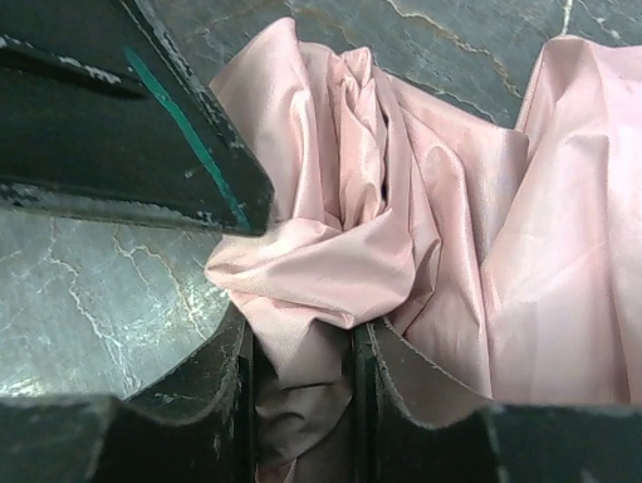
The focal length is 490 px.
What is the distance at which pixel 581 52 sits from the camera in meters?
0.14

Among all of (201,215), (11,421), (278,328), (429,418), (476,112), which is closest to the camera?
(11,421)

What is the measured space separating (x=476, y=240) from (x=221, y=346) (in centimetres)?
8.0

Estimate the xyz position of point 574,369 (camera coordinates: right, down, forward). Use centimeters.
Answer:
(6.9, 3.5, 13.3)

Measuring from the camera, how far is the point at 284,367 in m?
0.12

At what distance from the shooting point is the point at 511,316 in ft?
0.43

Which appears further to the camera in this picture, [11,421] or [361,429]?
[361,429]

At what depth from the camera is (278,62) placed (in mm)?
124

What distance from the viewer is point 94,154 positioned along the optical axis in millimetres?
83

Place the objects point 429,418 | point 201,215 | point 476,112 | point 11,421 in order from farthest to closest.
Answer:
point 476,112
point 201,215
point 429,418
point 11,421

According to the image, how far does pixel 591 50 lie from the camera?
0.14 metres

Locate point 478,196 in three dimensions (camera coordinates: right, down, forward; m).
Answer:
(0.045, -0.013, 0.143)

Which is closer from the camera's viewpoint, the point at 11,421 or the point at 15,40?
the point at 11,421

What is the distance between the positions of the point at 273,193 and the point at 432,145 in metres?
0.06

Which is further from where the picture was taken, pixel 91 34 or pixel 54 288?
pixel 54 288

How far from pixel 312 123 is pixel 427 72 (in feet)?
0.25

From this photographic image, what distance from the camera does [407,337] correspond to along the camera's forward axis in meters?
0.14

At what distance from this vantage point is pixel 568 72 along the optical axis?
0.14 meters

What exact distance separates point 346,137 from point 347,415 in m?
0.07

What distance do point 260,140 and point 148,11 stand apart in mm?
41

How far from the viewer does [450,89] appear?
173 millimetres

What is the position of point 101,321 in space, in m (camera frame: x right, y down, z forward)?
(-0.082, 0.030, 0.182)
